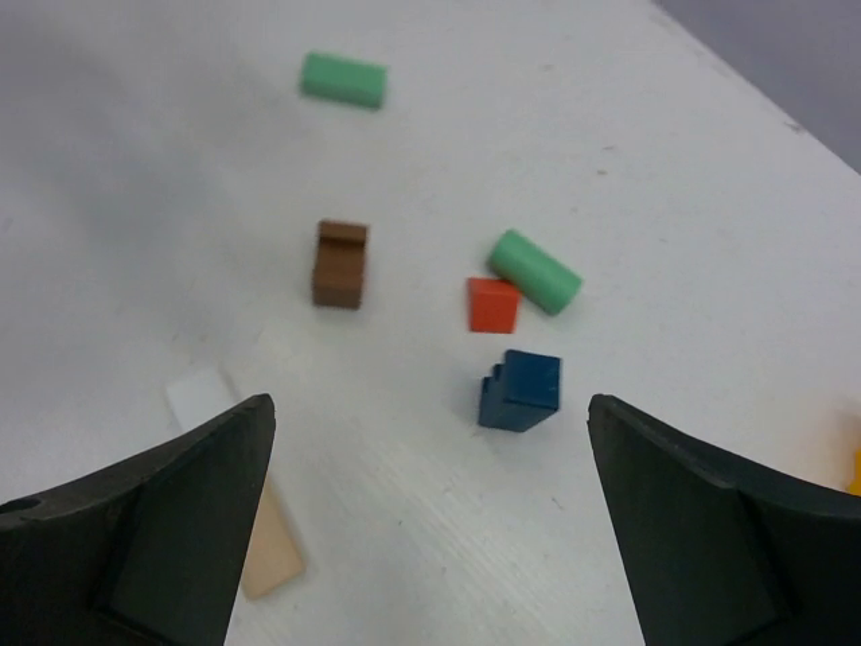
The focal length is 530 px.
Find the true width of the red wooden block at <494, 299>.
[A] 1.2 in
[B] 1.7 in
A
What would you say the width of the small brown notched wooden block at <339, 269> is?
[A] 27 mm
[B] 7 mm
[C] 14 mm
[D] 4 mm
A
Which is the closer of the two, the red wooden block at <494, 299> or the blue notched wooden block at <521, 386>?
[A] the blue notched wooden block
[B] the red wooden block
A
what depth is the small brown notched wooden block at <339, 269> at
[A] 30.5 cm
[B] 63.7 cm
A
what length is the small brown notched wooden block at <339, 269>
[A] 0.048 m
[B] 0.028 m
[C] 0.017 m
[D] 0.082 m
A
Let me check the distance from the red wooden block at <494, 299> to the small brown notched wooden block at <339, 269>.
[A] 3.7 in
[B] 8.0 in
A
